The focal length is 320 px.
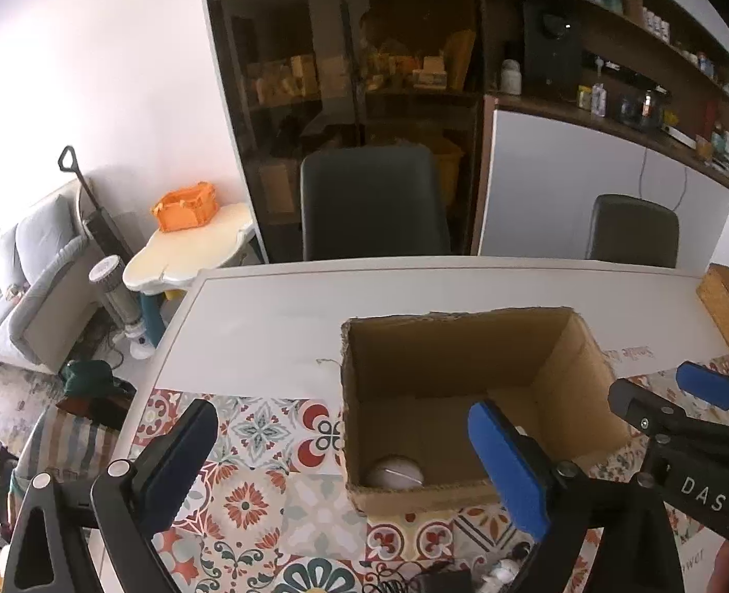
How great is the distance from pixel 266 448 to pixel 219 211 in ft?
4.479

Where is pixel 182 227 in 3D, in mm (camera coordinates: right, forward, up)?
(-850, 1308, 339)

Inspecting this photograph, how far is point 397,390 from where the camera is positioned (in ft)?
1.168

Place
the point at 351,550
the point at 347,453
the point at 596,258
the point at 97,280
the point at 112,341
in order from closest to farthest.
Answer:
the point at 347,453 → the point at 351,550 → the point at 596,258 → the point at 97,280 → the point at 112,341

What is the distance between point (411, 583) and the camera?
0.218 metres

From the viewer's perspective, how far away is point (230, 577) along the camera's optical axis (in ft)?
0.715

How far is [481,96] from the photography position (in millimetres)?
838

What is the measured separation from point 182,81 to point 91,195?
791 millimetres

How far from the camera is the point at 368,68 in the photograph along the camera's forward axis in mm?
872

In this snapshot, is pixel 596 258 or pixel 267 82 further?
pixel 267 82

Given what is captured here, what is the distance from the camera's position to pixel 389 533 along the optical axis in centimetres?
26.3

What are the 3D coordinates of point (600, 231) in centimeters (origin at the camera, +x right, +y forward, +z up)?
(52.9, 56.0, 15.0)

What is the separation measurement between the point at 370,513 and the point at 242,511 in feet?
0.488

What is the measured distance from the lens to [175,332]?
494mm

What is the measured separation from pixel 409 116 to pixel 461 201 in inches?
15.36

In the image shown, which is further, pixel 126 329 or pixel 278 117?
pixel 126 329

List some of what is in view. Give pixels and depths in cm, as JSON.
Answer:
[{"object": "silver ball", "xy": [395, 473], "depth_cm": 28.1}]

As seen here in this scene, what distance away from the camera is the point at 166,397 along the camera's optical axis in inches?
15.54
